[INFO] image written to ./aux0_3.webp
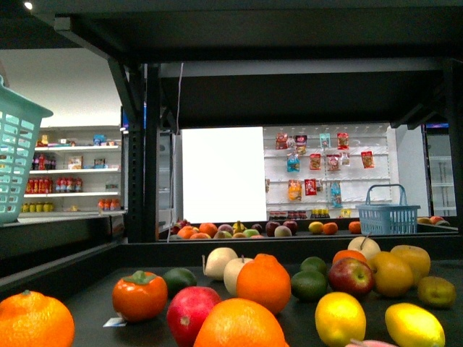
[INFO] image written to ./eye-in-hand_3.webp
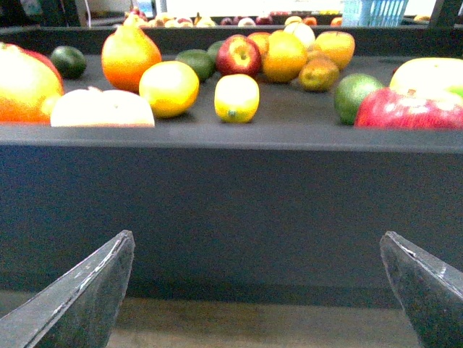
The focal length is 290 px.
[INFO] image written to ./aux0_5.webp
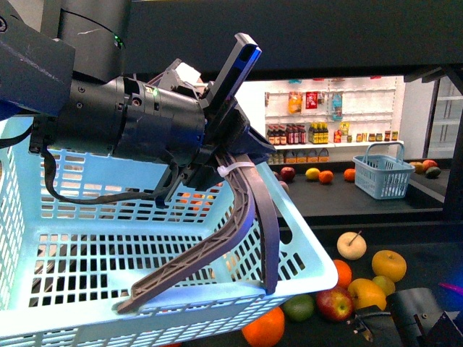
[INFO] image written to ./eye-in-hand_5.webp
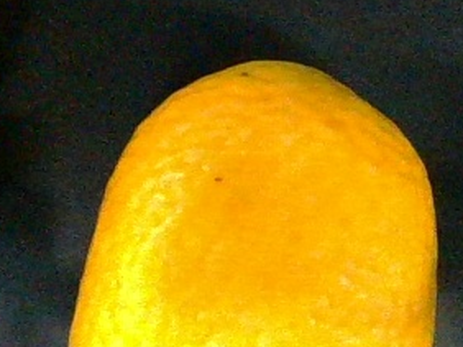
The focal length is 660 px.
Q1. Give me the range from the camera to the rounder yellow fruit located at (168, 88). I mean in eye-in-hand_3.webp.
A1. 35.8 cm from the camera.

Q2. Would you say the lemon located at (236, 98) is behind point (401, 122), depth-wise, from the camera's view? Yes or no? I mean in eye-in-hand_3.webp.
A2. yes

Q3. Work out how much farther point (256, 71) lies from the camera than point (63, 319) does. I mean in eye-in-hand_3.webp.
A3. Around 45.7 cm, I think.

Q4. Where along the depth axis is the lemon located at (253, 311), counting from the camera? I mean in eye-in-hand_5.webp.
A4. I'd estimate 8.3 cm.

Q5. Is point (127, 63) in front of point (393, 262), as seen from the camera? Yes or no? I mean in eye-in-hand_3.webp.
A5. no

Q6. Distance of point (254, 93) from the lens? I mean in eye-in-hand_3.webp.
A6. That's 36.3 cm.

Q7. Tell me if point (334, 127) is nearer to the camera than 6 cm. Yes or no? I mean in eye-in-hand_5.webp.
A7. no

